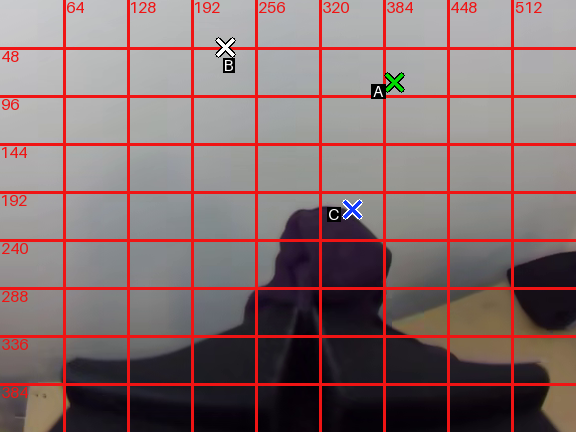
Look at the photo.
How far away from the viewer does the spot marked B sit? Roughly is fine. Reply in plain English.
Maybe 398 millimetres.
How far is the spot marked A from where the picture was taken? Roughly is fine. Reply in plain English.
Approximately 475 millimetres.
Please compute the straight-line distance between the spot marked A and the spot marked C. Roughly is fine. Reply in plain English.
roughly 222 millimetres
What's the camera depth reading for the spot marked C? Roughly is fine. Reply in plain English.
It's 581 millimetres away.
